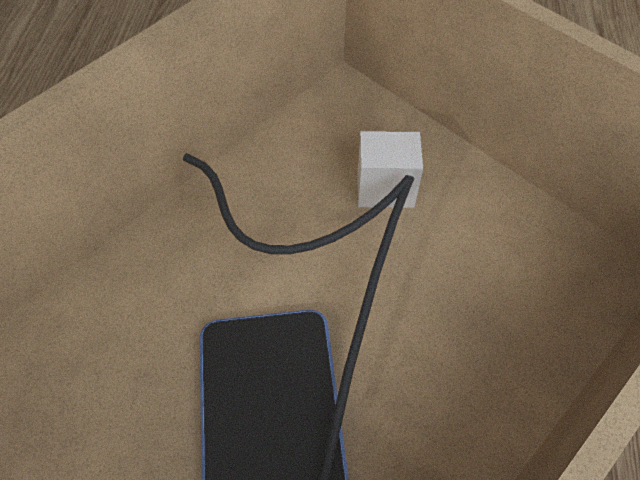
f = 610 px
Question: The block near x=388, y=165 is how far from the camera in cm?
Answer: 37.8

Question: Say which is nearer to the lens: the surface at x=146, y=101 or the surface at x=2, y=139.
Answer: surface at x=2, y=139

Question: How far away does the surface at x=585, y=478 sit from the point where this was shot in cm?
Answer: 21.2

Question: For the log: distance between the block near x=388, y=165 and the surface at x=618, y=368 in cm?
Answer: 17.2

